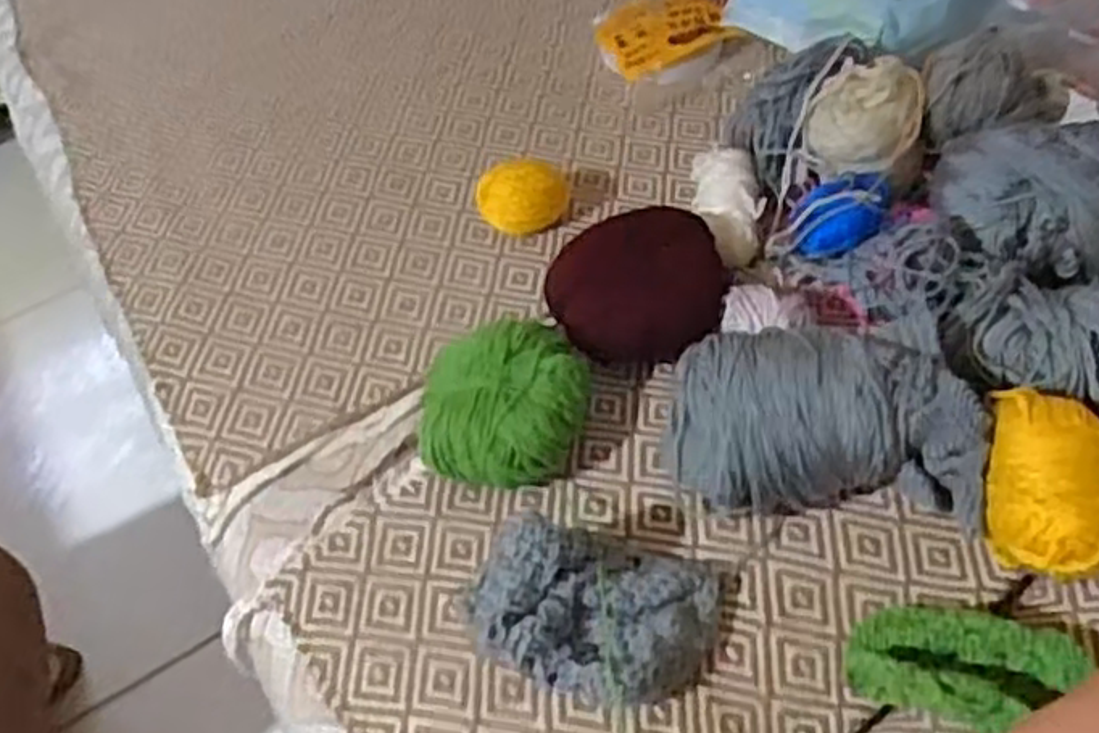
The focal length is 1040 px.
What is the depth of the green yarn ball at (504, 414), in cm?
57.7
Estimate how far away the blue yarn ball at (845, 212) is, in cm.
64.8
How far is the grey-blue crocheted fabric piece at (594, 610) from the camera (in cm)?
49.1
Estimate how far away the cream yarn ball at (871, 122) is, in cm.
67.7
